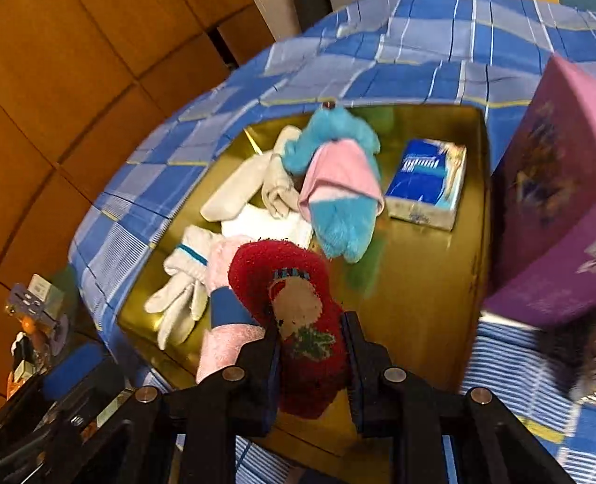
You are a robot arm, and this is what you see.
Operator: Quick one: depth of point (555, 287)? Roughly is fine.
Robot: Close to 9 cm.
Operator: Locate the white glove and estimate the distance from the camera (cm).
Robot: (177, 294), 23 cm
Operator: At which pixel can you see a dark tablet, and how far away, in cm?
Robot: I don't see any dark tablet in this image.
Operator: I want to know how far point (437, 135) is from point (322, 483). Roughly is fine.
Robot: My estimate is 29 cm.
